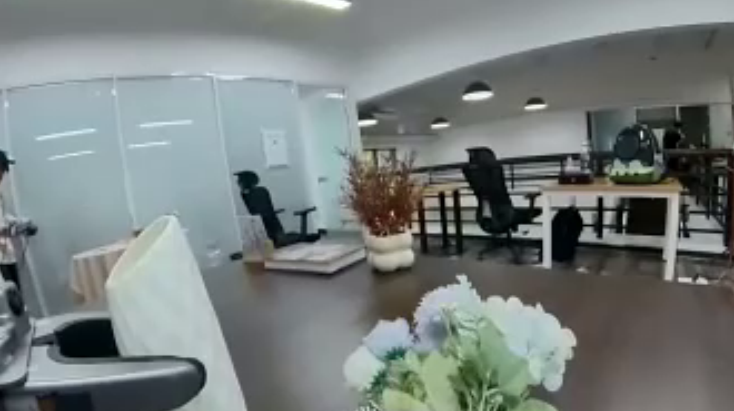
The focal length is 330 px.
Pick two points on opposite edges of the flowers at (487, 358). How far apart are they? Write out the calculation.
Real size ≈ 15.8 cm
Edges: (366, 337), (565, 372)
Size in the image = √((565 - 366)² + (372 - 337)²) = 202 px
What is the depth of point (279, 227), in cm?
289.8
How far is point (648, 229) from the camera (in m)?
3.23
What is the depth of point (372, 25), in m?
4.15
